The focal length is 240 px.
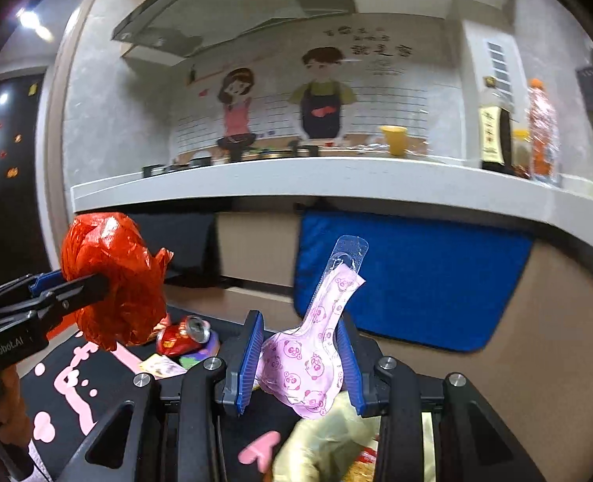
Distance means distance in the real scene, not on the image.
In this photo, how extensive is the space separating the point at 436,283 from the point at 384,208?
13.8cm

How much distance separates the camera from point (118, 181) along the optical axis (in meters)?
0.85

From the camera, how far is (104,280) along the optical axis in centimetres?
11.8

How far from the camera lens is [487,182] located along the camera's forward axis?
0.766 ft

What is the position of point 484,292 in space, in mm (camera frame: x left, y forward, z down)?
(-291, 284, 75)

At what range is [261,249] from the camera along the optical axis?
41.2cm

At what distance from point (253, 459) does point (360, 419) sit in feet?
0.51

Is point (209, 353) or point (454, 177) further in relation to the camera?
point (209, 353)

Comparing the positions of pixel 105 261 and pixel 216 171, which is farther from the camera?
pixel 216 171

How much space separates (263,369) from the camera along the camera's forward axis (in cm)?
11.2

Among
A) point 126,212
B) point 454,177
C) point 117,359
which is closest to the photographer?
point 454,177

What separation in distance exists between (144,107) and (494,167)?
1.41 m

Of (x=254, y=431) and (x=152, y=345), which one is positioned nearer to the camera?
(x=254, y=431)

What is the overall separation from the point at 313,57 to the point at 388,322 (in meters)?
0.96

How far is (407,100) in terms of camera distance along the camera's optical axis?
0.70 meters

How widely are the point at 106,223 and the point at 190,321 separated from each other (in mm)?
308

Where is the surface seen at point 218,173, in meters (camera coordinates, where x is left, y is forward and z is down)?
(0.127, 0.369, -0.112)

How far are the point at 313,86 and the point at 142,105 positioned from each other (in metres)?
0.84

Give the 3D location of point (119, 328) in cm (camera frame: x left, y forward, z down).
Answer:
(12.7, 13.0, 6.1)

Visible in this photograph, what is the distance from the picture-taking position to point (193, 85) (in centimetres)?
97.6

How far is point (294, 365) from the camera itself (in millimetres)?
110

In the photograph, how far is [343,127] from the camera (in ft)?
2.69

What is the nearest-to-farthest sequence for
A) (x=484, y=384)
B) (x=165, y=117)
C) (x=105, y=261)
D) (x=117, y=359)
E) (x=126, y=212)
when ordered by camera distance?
(x=105, y=261) → (x=484, y=384) → (x=117, y=359) → (x=126, y=212) → (x=165, y=117)
